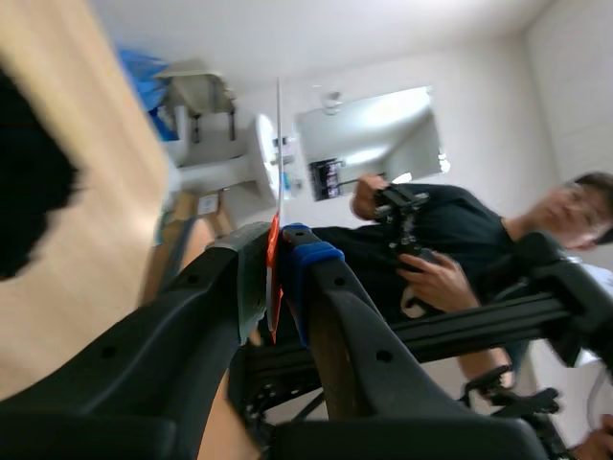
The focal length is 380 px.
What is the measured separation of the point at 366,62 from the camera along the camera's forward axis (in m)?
2.264

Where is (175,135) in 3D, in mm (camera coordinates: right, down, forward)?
(-770, -521, 2103)

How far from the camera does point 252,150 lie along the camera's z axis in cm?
217.3

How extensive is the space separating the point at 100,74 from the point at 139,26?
55.32 inches

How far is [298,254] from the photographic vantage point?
0.323 feet

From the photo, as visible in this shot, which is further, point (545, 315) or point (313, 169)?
point (313, 169)

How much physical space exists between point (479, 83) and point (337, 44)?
925mm

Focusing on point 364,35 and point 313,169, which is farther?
point 313,169

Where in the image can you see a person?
(450, 260)

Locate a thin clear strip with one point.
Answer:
(279, 154)

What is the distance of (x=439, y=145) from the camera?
230.8 centimetres

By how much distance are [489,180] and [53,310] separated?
7.863 feet

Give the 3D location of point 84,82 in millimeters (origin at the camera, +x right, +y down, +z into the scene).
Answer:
(-245, -156, 399)

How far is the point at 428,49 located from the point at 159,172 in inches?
84.16

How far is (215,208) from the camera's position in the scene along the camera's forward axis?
210.4cm

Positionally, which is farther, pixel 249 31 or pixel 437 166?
pixel 437 166

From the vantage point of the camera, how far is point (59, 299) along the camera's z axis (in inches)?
11.90

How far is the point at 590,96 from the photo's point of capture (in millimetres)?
1819

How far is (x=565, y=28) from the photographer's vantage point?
6.163ft
